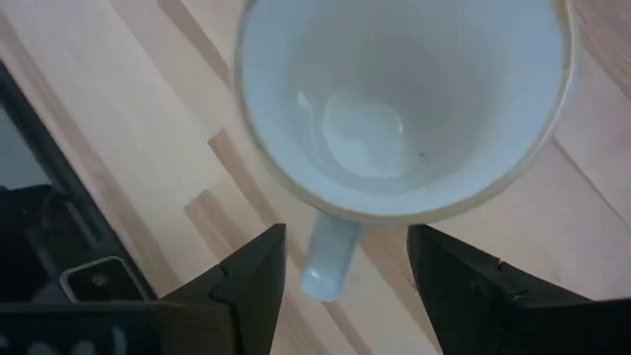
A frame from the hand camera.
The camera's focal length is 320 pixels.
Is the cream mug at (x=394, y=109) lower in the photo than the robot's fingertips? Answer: No.
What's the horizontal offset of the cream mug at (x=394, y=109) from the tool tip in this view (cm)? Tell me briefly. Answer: From here, 3.6 centimetres to the right.
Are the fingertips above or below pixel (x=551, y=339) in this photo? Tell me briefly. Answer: The fingertips appear above pixel (x=551, y=339) in the photo.
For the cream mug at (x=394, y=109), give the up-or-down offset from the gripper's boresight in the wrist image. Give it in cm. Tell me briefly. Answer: Roughly 2.7 centimetres up.
